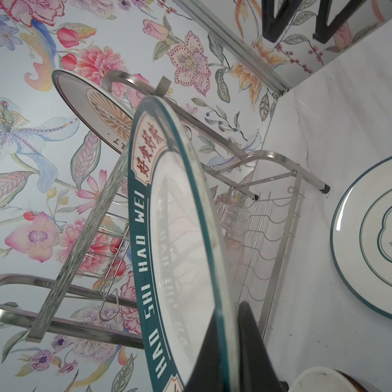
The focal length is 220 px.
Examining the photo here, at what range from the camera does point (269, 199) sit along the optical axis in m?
0.543

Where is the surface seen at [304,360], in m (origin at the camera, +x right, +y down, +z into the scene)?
(0.158, 0.223, 0.303)

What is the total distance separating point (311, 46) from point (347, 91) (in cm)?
26.8

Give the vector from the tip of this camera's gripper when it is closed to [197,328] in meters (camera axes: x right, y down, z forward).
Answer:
(-0.013, 0.039, 0.066)

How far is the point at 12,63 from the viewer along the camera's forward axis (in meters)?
0.551

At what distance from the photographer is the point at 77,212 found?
22.64 inches

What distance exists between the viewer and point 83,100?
0.400 meters

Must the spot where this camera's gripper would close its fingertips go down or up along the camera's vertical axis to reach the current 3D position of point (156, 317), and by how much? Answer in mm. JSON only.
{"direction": "down", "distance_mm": 52}

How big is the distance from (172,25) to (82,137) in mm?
411

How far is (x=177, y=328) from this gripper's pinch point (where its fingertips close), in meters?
0.106

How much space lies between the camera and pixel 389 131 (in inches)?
12.14

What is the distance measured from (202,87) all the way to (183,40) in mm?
138

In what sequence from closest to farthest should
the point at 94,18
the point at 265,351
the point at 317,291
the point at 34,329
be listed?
the point at 265,351 → the point at 34,329 → the point at 317,291 → the point at 94,18

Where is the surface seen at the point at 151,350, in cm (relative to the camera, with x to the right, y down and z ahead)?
(-3.6, 12.2, 19.9)

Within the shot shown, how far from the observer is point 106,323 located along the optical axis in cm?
57.5

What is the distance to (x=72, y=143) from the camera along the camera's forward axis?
0.580 m

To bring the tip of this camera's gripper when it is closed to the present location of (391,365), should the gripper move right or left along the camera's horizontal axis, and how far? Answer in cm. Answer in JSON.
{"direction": "right", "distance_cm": 19.6}

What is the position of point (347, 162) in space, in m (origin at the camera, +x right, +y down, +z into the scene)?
(0.278, -0.058, 0.362)

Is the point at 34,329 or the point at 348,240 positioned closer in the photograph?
the point at 34,329

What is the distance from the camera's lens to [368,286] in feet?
0.828

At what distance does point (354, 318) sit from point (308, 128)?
1.328 ft

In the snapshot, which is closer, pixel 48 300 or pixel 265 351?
pixel 265 351

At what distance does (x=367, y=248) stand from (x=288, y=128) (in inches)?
16.05

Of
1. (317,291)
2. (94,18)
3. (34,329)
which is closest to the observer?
(34,329)

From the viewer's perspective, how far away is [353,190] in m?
0.305

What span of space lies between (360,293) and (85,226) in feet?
1.074

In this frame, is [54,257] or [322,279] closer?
[322,279]
